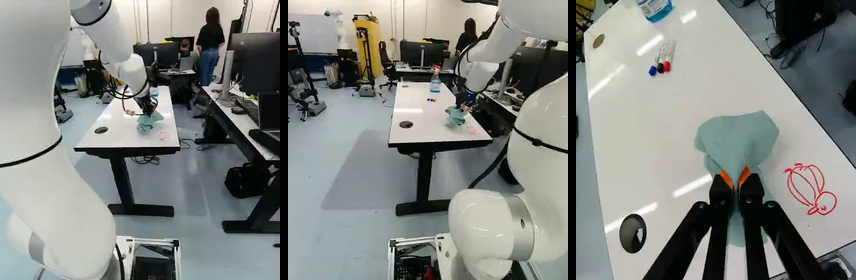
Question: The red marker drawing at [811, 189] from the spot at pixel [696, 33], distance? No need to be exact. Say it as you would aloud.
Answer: Fifty-four centimetres.

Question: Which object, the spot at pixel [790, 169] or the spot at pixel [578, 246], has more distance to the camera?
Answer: The spot at pixel [578, 246].

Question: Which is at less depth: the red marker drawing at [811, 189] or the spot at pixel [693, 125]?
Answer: The red marker drawing at [811, 189].

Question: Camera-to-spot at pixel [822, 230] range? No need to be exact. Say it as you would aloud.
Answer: Twenty-one centimetres.

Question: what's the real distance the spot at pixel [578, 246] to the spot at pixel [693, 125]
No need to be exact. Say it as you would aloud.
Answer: Two hundred thirteen centimetres.

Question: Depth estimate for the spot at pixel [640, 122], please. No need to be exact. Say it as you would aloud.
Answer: Forty-six centimetres.

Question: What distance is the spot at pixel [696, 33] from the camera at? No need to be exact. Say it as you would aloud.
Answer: Forty-seven centimetres.

